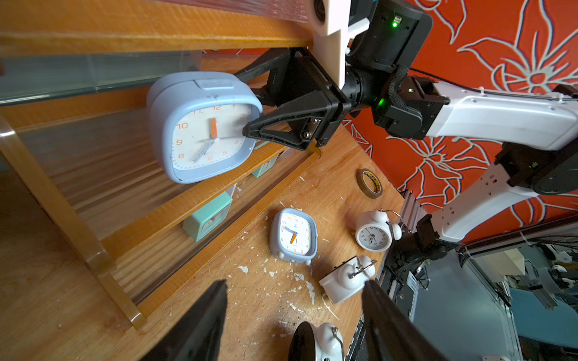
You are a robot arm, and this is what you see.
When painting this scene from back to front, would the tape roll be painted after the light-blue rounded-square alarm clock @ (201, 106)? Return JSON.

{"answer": "no"}

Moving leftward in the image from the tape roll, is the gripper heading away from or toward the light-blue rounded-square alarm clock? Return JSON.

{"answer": "toward"}

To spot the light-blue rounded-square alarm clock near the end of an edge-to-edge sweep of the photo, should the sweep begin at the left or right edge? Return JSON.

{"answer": "right"}

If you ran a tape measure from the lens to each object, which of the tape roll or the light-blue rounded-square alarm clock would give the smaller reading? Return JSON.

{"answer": "the light-blue rounded-square alarm clock"}

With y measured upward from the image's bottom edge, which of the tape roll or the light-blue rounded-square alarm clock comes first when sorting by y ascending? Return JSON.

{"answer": "the tape roll"}

